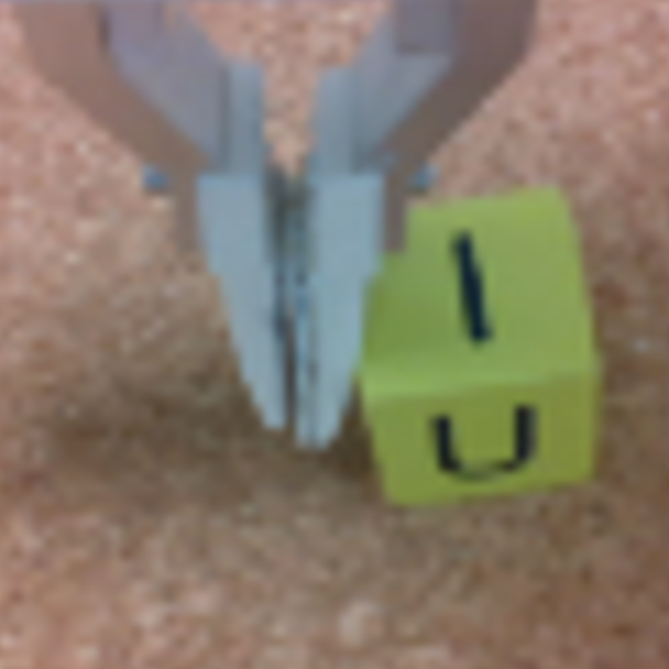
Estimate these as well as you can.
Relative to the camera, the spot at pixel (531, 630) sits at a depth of 18 centimeters.
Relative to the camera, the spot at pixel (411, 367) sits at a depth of 23 centimeters.
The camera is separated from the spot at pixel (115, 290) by 22 centimeters.
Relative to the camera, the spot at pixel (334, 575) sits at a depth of 19 centimeters.
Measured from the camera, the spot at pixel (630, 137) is 23 centimeters away.
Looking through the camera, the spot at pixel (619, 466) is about 19 centimeters away.
